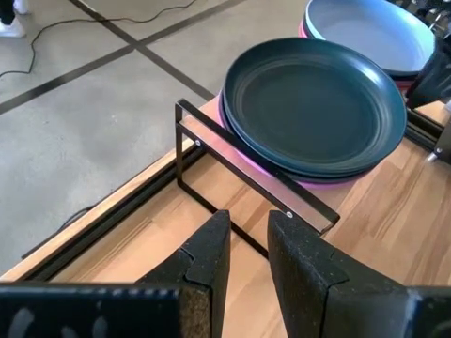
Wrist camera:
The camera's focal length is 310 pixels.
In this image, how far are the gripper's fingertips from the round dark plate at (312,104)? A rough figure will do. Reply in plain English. Right now, the round dark plate at (312,104) is 27 cm from the gripper tips.
